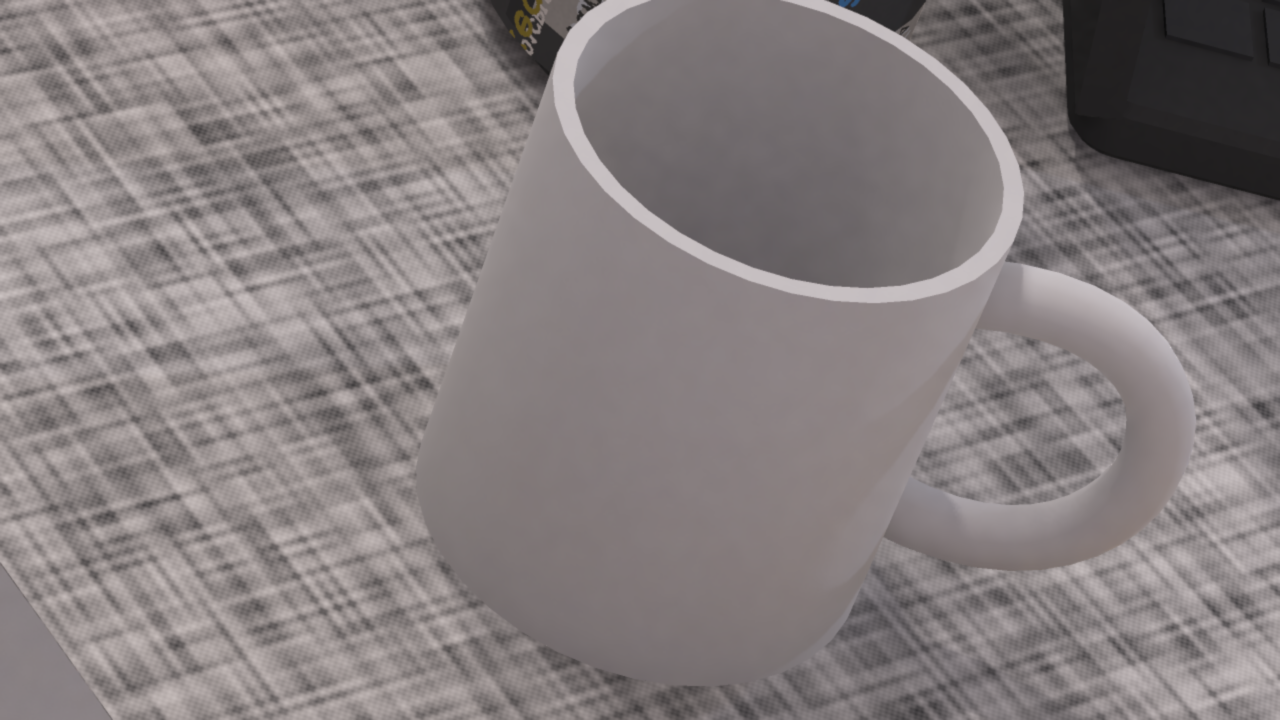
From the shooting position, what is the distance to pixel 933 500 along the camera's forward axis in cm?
72.2

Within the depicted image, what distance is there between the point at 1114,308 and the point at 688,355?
6.5cm

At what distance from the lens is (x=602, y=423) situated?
684 millimetres

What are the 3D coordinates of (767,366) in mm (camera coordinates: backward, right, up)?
(-671, 17, -1)

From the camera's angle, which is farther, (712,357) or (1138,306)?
(1138,306)

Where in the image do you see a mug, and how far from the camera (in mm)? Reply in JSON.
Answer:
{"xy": [728, 395], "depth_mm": 674}

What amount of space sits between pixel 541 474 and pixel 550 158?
47mm

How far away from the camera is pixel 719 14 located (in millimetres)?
712

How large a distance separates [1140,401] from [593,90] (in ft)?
0.297

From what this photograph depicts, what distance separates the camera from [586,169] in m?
0.669

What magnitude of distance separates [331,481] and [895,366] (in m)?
0.094

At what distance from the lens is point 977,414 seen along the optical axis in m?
0.777

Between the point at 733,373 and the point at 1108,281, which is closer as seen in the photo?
the point at 733,373

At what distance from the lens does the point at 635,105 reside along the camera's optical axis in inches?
28.30

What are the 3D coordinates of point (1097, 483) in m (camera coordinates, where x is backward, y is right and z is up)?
(-0.715, 0.067, -0.018)

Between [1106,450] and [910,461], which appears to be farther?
[1106,450]

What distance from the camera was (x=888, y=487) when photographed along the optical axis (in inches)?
27.68

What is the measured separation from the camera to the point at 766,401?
675 millimetres
